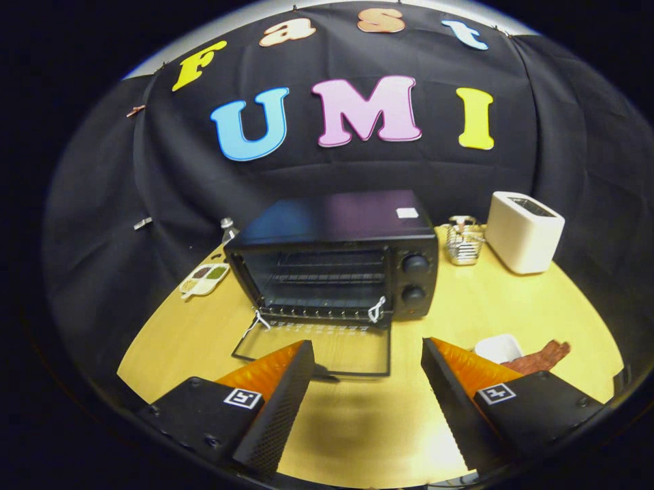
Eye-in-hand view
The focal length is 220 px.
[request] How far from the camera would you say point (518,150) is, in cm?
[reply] 58 centimetres
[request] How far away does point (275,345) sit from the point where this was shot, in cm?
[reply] 37 centimetres
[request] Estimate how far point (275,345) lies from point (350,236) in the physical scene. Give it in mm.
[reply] 267 millimetres
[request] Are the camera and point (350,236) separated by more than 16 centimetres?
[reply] yes
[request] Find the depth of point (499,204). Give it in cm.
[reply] 43 centimetres
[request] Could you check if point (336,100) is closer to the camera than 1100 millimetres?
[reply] yes
